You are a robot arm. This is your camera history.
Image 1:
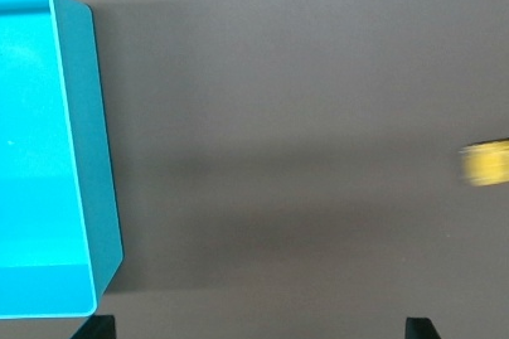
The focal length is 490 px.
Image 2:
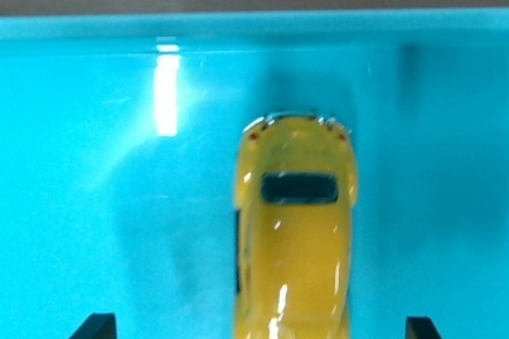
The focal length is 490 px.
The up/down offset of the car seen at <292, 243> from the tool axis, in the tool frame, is 0.03 m up.
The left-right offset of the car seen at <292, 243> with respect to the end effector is 0.01 m to the right.
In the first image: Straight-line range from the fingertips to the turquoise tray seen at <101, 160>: 0.41 m.
